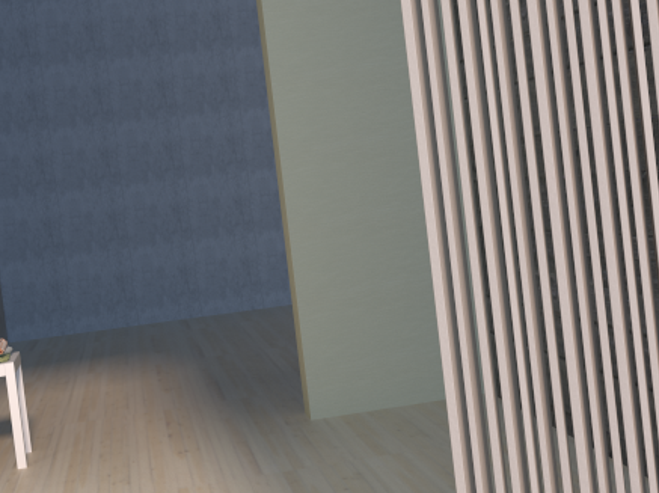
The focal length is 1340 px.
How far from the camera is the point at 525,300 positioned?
218 centimetres

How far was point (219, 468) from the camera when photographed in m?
4.99

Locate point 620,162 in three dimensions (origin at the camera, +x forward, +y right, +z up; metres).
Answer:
(2.19, 0.48, 0.14)

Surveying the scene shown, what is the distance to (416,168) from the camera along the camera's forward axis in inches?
226

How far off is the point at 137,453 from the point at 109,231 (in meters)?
5.45

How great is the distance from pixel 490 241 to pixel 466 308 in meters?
0.12

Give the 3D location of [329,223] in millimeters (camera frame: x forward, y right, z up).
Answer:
(5698, 2, 97)

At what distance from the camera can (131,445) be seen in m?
5.66

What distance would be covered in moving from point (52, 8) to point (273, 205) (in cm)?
232

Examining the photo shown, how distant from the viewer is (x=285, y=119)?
566 centimetres

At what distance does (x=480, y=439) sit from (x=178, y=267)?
8.79 m

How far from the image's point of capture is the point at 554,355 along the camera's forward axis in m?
2.18

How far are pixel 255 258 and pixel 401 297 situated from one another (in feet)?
17.3

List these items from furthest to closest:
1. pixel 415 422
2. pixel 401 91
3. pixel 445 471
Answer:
pixel 401 91
pixel 415 422
pixel 445 471

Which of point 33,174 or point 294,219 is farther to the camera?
point 33,174

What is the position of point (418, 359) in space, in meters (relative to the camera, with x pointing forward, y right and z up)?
(5.78, 0.39, -0.49)

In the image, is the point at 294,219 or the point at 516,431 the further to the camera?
the point at 294,219

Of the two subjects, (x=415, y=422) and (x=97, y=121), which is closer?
(x=415, y=422)

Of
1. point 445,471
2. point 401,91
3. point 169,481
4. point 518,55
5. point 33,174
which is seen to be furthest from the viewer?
point 33,174

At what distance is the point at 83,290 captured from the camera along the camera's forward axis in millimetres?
10752

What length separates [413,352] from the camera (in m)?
5.78

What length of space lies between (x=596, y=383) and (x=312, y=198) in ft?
11.6

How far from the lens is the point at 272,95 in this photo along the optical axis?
223 inches
